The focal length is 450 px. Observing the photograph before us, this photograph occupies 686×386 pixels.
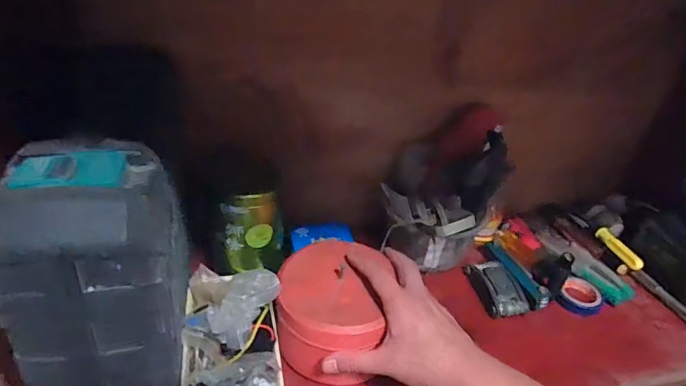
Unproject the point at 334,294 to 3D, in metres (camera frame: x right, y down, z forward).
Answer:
(-0.008, 0.097, 0.430)

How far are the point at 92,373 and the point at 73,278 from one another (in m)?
0.074

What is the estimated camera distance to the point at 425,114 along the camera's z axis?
55.3 cm

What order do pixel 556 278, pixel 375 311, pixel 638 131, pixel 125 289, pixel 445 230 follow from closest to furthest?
pixel 125 289 < pixel 375 311 < pixel 445 230 < pixel 556 278 < pixel 638 131

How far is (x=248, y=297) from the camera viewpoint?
406 mm

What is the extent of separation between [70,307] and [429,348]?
0.260 metres

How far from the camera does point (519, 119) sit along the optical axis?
2.509ft

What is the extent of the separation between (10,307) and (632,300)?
0.629 m

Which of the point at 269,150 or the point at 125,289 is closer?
the point at 125,289

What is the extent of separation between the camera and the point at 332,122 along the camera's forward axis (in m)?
0.558

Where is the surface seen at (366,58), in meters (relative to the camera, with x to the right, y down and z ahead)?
(0.028, -0.158, 0.530)

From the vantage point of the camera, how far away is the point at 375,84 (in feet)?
1.781

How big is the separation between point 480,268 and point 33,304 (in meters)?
0.466

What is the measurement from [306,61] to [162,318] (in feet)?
1.103

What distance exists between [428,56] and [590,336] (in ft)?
1.228

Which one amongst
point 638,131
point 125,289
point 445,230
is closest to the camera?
point 125,289

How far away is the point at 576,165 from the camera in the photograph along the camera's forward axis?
74.4 centimetres

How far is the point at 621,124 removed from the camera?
0.661 meters

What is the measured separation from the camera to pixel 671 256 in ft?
1.887

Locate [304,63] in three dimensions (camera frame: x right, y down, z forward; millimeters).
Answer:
(-45, -151, 526)

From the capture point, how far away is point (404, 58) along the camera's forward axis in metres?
0.527

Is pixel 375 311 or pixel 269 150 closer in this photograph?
pixel 375 311

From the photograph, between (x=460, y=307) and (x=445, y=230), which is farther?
(x=460, y=307)
